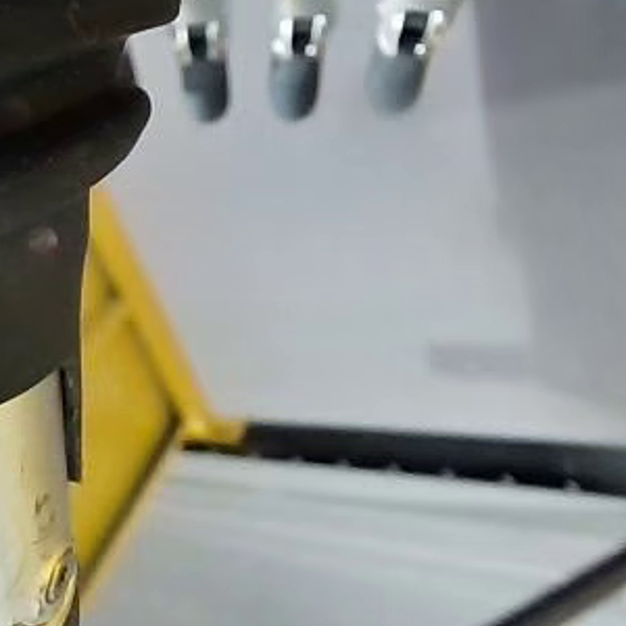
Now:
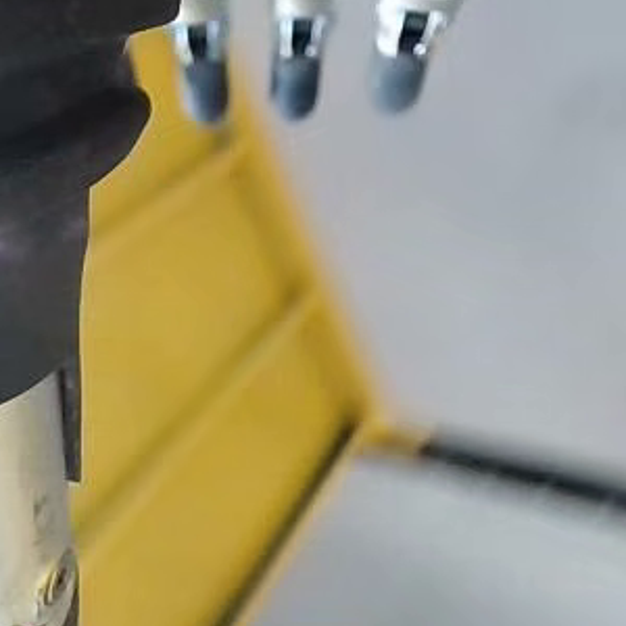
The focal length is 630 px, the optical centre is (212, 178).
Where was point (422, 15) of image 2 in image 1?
on the gripper
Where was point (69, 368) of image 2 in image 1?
on the gripper
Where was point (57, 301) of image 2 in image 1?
on the gripper
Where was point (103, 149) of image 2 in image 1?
on the gripper
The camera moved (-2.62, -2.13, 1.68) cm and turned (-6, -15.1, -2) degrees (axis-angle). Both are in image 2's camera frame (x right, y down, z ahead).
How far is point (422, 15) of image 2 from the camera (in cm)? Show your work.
Same point in image 1: it moves with the camera, so can't triangulate
Estimated depth ~ 15.0 cm
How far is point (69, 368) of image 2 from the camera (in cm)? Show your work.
Same point in image 1: it moves with the camera, so can't triangulate
Estimated depth ~ 8.2 cm
